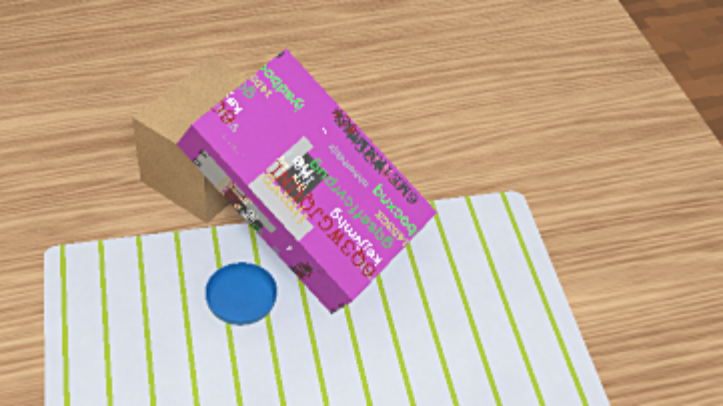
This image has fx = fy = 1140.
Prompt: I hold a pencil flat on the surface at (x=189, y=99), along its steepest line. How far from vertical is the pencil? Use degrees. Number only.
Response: 90

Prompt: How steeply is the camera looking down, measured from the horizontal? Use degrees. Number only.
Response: 48

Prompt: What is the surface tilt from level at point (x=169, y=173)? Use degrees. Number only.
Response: 90

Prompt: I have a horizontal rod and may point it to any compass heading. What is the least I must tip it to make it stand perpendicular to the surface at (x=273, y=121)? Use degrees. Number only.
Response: 61

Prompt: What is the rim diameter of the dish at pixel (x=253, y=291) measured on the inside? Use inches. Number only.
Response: 2.3

